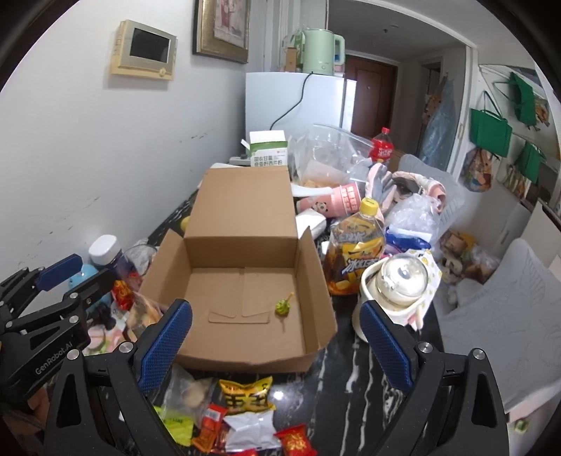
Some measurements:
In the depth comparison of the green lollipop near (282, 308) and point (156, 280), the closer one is point (156, 280).
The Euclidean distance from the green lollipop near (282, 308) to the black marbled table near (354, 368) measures 16.8 cm.
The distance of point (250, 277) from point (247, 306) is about 7.0 cm.
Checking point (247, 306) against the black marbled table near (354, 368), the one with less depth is the black marbled table near (354, 368).
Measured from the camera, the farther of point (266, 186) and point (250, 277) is point (266, 186).
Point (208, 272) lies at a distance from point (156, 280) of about 15.6 cm.
